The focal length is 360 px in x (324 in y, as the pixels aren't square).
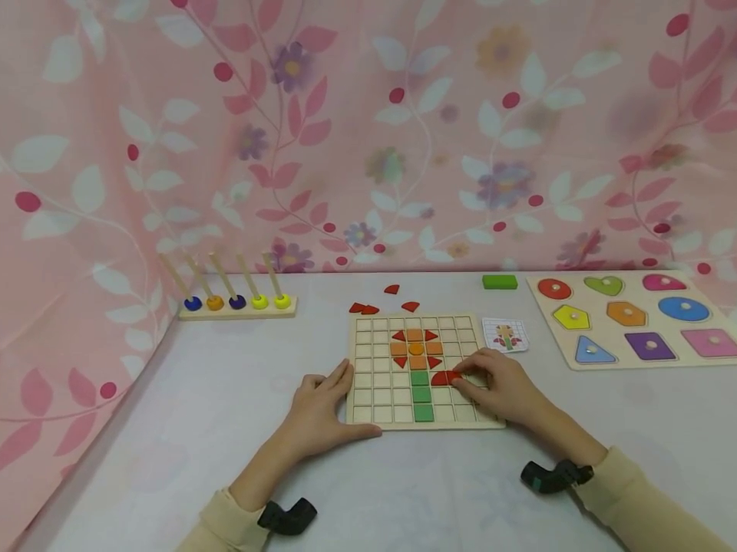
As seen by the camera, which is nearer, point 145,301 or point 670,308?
point 145,301

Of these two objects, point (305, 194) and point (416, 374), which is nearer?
point (416, 374)

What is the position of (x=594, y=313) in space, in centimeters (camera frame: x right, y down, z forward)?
(39.4, 7.2, 62.6)

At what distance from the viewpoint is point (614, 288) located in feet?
2.181

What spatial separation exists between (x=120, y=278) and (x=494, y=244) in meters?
0.630

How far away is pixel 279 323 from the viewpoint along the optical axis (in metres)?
0.654

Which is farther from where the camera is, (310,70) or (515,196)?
(515,196)

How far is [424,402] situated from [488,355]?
121 millimetres

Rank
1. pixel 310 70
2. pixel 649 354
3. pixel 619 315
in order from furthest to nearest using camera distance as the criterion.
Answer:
pixel 619 315
pixel 649 354
pixel 310 70

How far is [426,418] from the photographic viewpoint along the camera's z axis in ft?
1.663

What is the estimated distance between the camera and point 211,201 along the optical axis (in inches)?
24.78

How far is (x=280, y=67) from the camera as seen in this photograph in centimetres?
50.0

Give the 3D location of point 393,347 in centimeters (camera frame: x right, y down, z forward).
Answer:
(4.2, 13.2, 59.7)

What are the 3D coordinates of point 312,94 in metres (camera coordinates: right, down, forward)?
(-0.078, -0.281, 0.501)

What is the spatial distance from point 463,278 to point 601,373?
28.2 centimetres

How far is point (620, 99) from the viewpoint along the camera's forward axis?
1.663 ft

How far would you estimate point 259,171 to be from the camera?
23.69 inches

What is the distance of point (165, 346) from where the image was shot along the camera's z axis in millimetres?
624

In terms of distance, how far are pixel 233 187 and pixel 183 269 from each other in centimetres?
18.7

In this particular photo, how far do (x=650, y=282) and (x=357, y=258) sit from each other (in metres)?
0.557

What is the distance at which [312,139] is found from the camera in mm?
537

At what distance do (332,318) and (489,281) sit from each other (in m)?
0.314

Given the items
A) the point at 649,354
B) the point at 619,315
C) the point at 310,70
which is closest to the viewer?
the point at 310,70
